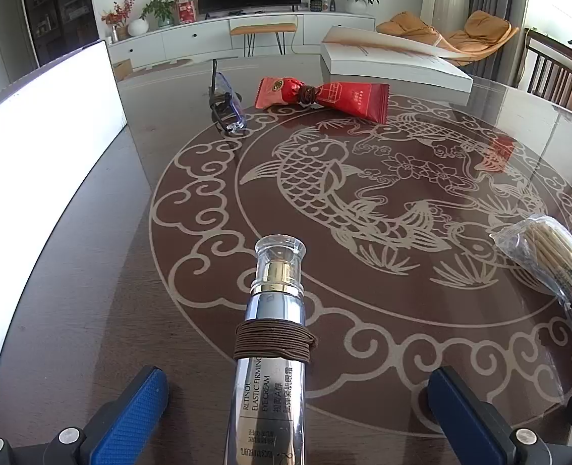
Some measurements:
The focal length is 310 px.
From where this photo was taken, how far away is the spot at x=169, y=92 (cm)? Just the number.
35.1
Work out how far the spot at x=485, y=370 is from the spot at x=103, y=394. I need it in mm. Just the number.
166
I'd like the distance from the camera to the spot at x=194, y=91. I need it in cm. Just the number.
34.1
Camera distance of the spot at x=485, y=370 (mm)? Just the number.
104
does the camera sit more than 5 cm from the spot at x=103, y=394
yes
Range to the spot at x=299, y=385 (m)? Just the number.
0.090
